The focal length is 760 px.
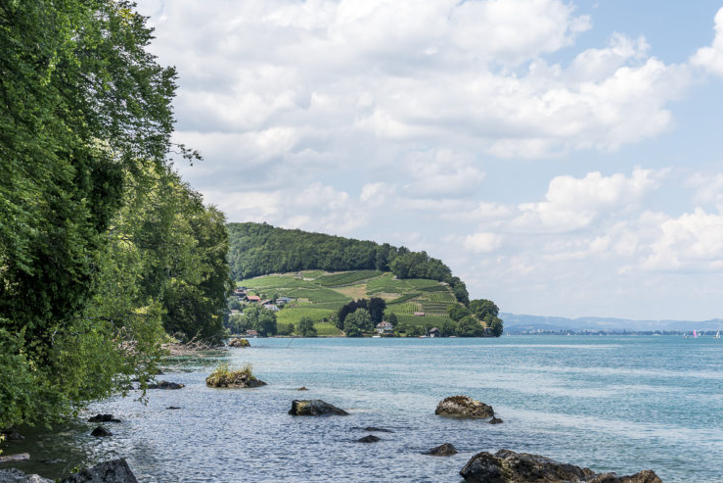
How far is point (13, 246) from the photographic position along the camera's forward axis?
17.2 meters

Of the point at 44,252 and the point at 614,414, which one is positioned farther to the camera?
the point at 614,414

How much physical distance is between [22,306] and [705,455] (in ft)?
87.1

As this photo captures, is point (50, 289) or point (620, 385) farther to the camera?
point (620, 385)

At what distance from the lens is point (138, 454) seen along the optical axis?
28162 mm

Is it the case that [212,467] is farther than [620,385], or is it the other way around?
[620,385]

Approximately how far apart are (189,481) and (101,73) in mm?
12029

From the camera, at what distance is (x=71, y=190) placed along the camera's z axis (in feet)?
70.8

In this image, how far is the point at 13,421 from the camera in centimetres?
1804

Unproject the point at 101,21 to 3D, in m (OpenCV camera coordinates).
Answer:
(-6.86, -5.82, 20.59)

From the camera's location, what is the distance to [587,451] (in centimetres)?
3134

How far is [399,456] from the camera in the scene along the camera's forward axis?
2914cm

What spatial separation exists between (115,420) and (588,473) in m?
23.9

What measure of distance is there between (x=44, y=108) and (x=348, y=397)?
4190cm

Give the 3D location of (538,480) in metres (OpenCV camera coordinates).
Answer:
(5.61, 7.55, 23.66)

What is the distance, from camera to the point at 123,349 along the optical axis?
110ft

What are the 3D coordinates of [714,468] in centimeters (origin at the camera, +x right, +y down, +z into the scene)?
(1320, 849, 2762)

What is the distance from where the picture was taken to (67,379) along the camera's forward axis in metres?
26.0

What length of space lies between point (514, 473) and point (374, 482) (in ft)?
14.6

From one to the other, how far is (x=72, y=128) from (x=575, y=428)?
1136 inches

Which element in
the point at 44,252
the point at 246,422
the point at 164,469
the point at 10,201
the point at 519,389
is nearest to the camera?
the point at 10,201

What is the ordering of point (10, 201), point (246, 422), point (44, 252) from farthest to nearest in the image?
point (246, 422)
point (44, 252)
point (10, 201)

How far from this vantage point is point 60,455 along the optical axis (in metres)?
26.9
